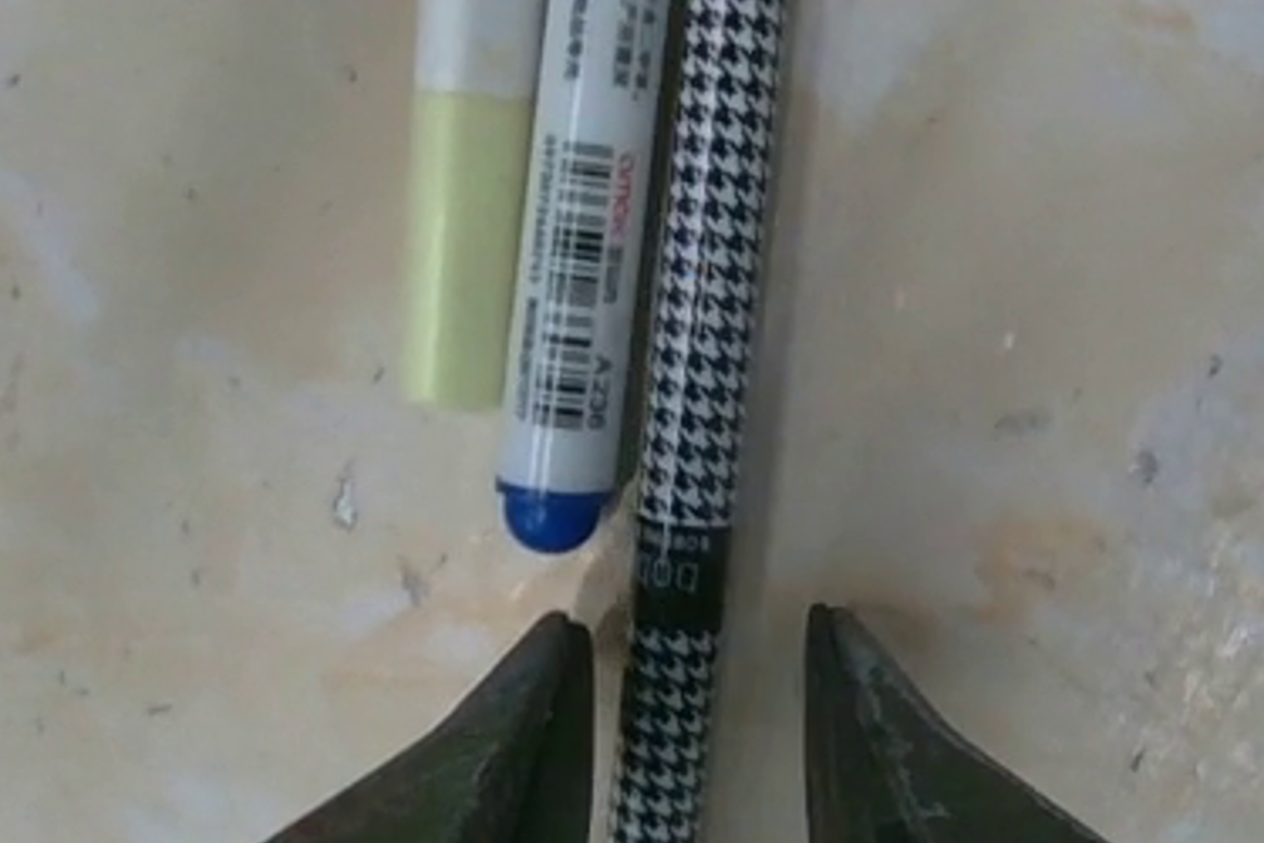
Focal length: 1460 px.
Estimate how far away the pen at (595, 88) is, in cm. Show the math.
Physical span: about 1.1 cm
Edge pixels: (543, 83), (656, 96)
Apparent span = sqrt((656 - 543)^2 + (96 - 83)^2) = 114 px
Distance from the camera = focal length * physical span / apparent span = 1460 * 1.1 / 114 = 14.1 cm
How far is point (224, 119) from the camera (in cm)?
15.1
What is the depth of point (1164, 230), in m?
0.142
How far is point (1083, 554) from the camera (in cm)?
14.8
